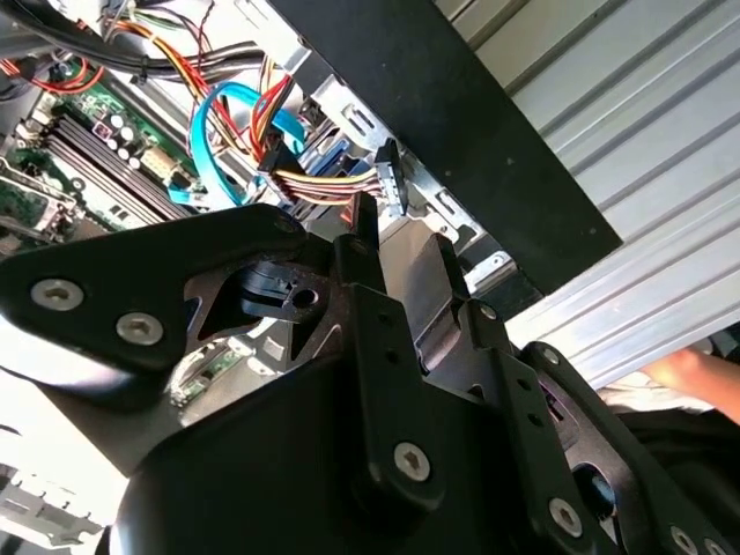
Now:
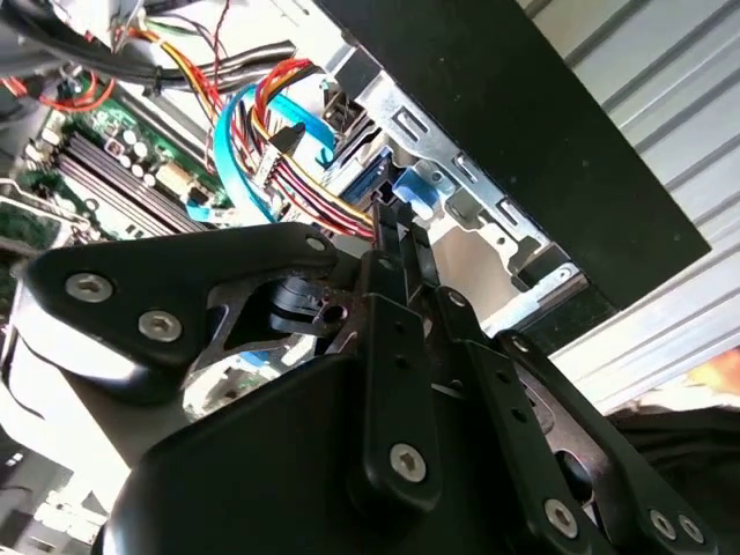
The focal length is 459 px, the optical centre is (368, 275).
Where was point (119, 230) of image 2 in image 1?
[104, 210]
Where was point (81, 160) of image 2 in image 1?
[70, 141]
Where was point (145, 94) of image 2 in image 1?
[132, 81]
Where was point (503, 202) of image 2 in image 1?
[441, 194]
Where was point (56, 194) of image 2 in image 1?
[43, 173]
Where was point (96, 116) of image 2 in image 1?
[85, 99]
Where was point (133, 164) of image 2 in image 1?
[119, 147]
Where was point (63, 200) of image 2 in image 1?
[50, 178]
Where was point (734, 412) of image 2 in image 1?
[694, 414]
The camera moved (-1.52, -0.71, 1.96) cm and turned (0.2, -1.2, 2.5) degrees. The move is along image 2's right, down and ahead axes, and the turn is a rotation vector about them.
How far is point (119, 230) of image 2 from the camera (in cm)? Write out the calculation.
Same point in image 1: (104, 210)
Lens distortion: small
Corrected for the turn = (104, 210) rotated by (-0.2, 1.2, -2.5) degrees = (114, 224)
Disparity in y = 224 - 230 = -6 px, too small to triangulate
Depth ~ 34.1 cm
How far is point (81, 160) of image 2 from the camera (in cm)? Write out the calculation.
Same point in image 1: (70, 141)
Lens distortion: small
Corrected for the turn = (70, 141) rotated by (-0.2, 1.2, -2.5) degrees = (78, 157)
Disparity in x = 78 - 81 = -3 px, too small to triangulate
Depth ~ 31.0 cm
